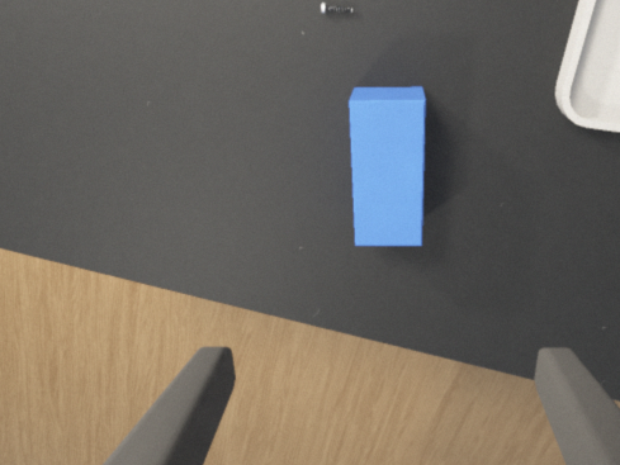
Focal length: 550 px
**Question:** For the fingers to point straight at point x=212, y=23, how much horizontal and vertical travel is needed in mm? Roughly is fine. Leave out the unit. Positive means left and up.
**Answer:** [108, 52]

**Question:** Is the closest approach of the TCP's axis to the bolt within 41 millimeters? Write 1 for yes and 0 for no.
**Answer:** 0

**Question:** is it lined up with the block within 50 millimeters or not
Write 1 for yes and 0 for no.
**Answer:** 1

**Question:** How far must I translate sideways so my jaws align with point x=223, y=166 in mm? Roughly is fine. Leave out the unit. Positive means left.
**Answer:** 114

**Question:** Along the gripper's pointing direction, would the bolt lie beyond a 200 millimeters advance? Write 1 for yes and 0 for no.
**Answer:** 1

